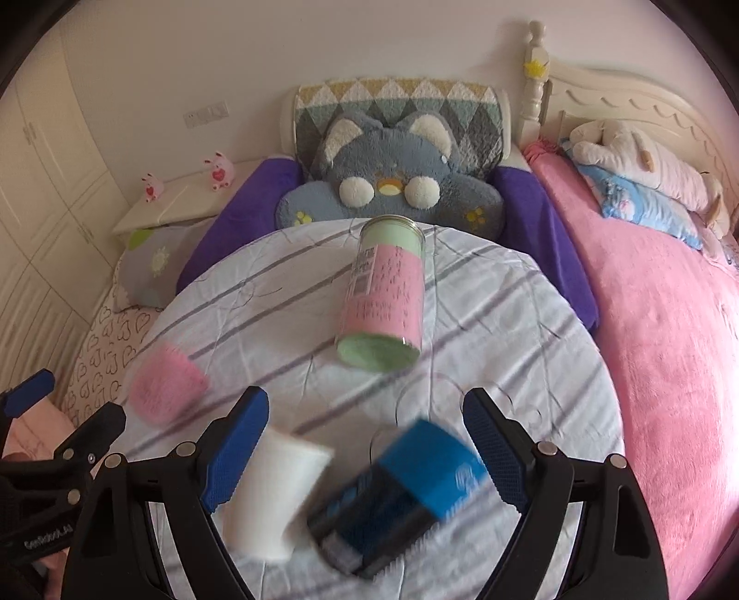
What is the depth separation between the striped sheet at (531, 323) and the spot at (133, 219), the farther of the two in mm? approx. 775 mm
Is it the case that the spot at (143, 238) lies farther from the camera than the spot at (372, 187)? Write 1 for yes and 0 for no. 1
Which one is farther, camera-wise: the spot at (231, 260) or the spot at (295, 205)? the spot at (295, 205)
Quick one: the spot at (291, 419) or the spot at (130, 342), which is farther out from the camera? the spot at (130, 342)
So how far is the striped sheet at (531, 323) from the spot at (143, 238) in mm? approx. 1305 mm
